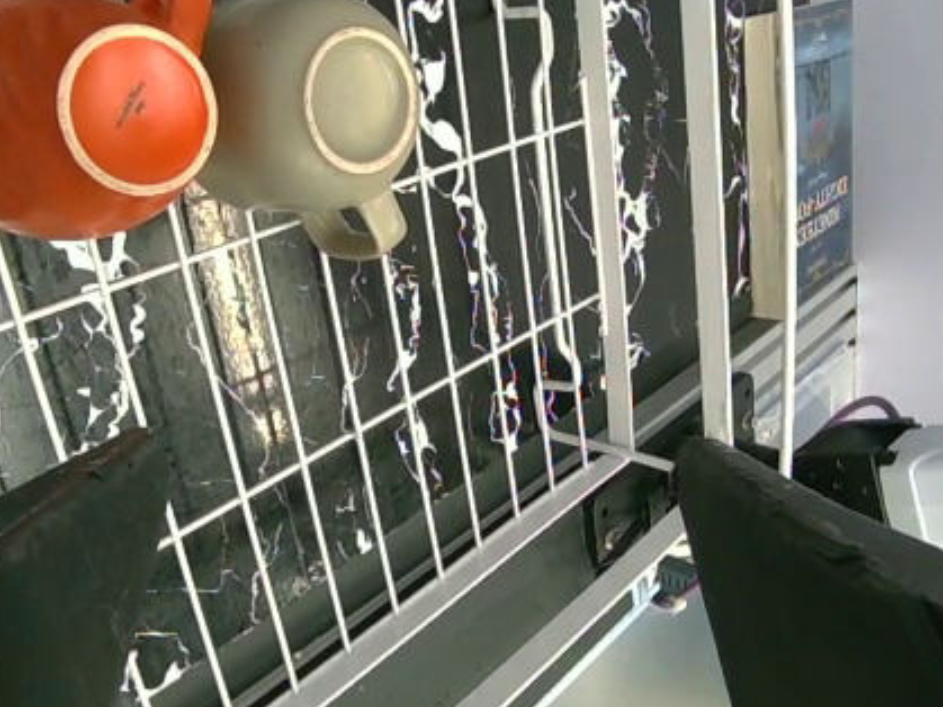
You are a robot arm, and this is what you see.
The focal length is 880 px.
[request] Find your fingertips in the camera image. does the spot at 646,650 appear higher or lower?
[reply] lower
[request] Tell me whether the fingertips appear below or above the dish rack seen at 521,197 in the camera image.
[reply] below
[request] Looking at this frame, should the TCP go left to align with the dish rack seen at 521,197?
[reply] no
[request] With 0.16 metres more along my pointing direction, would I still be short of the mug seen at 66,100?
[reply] no
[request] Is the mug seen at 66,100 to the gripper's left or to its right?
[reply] left
